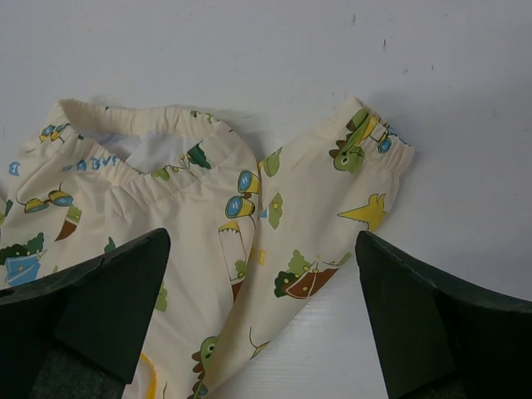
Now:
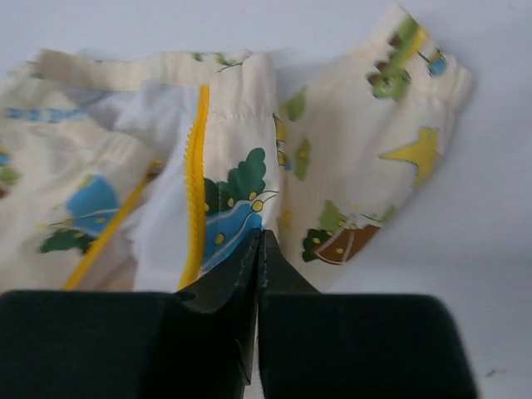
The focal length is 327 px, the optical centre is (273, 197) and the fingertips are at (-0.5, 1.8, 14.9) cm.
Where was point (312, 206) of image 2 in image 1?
[282, 251]
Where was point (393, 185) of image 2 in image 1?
[348, 239]
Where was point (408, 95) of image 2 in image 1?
[361, 167]
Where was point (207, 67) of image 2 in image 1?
[201, 123]
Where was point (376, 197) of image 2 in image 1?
[334, 248]
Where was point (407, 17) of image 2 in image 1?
[362, 110]
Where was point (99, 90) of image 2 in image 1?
[108, 133]
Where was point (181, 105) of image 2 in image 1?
[180, 152]
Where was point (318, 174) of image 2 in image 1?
[288, 226]
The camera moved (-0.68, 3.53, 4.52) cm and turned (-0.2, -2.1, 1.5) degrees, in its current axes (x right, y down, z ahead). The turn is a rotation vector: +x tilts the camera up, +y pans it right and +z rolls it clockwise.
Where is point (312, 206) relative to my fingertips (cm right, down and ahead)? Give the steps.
Same point in image 1: (282, 251)
Lens distortion: small
With the camera's turn undone = (282, 251) rotated by (0.2, 2.1, -1.5) degrees = (295, 250)
Parallax in y = 250 - 206 = 44 px
Pixels from centre = 250 - 197 = 53 px
Depth = (focal length × move down - pixels from centre × move ahead) / parallax = (327 × 3.53 - 53 × 4.52) / 44 = (1154.31 - 239.56) / 44 = 914.75 / 44 = 20.8 cm
Right of the camera = (x - centre x) × depth / focal length = (312 - 273) × 20.8 / 327 = 2.5 cm
Down from the camera = (y - centre y) × depth / focal length = (206 - 197) × 20.8 / 327 = 0.6 cm
Offset = (right, down, depth) - fingertips = (2.5, 0.6, 20.8) - (-0.5, 1.8, 14.9) = (3.0, -1.2, 5.9) cm
Between the fingers? no
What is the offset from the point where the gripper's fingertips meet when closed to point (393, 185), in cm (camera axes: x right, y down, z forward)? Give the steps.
Same point in image 1: (348, 239)
Lens distortion: small
With the camera's turn undone = (348, 239) rotated by (0.2, 2.1, -1.5) degrees = (362, 236)
Parallax in y = 236 - 185 = 51 px
Pixels from centre = 236 - 197 = 39 px
Depth = (focal length × move down - pixels from centre × move ahead) / parallax = (327 × 3.53 - 39 × 4.52) / 51 = (1154.31 - 176.28) / 51 = 978.03 / 51 = 19.2 cm
Right of the camera = (x - centre x) × depth / focal length = (393 - 273) × 19.2 / 327 = 7.0 cm
Down from the camera = (y - centre y) × depth / focal length = (185 - 197) × 19.2 / 327 = -0.7 cm
Offset = (right, down, depth) - fingertips = (7.0, -0.7, 19.2) - (-0.5, 1.8, 14.9) = (7.5, -2.5, 4.3) cm
Between the fingers? no
